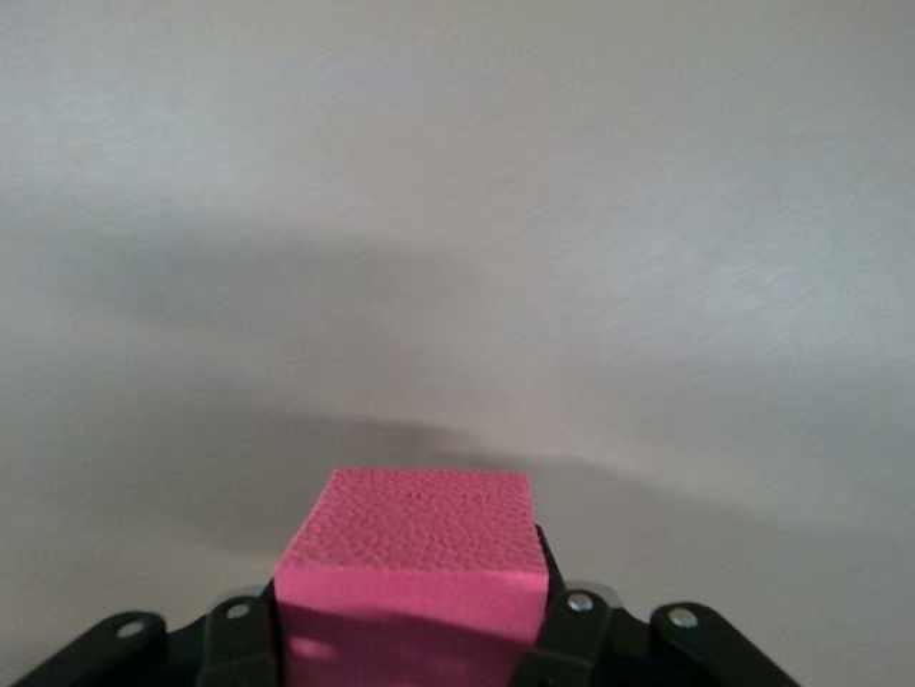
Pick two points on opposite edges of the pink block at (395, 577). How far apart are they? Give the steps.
True size ~ 5.7 cm
Edge pixels: (275, 577), (546, 577)
Apparent size = 546 - 275 = 271 px
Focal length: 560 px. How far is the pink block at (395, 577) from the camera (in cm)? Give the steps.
Depth = focal length * true size / apparent size = 560 * 5.7 / 271 = 11.8 cm
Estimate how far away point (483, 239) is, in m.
0.213
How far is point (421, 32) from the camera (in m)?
0.204
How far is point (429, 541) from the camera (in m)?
0.126
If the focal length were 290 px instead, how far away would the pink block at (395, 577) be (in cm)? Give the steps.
Depth = focal length * true size / apparent size = 290 * 5.7 / 271 = 6.1 cm
